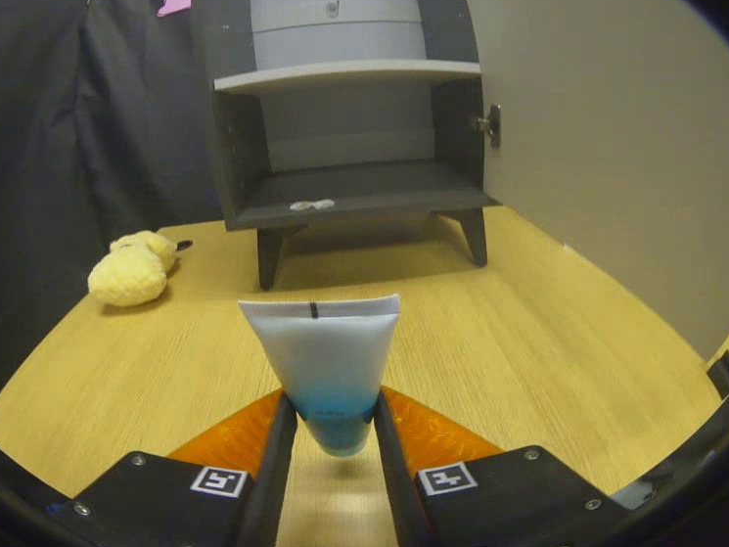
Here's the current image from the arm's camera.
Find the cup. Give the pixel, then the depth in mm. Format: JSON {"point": null, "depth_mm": null}
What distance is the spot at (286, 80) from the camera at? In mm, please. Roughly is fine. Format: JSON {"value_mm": 305}
